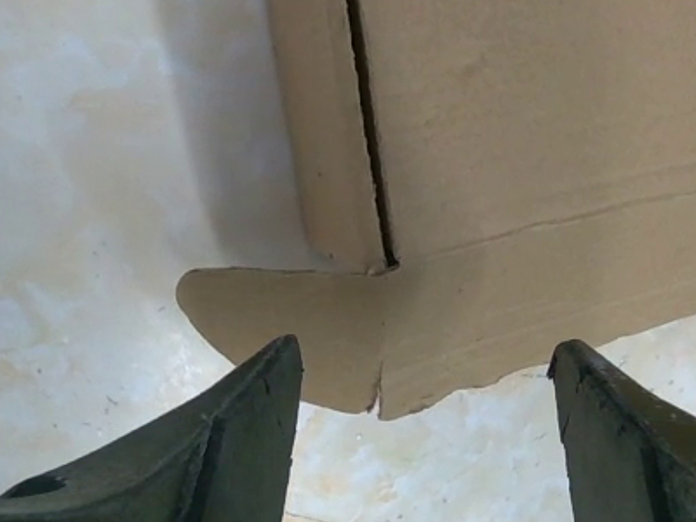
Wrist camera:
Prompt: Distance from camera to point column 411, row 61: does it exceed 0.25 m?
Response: No

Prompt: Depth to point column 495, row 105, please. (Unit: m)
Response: Around 0.164 m.

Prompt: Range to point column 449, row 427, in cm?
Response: The camera is 25.9 cm from point column 449, row 427.

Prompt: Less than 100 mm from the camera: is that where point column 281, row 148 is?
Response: No

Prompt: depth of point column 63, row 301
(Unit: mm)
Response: 205 mm or so.

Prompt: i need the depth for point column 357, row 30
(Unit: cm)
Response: About 15.2 cm.

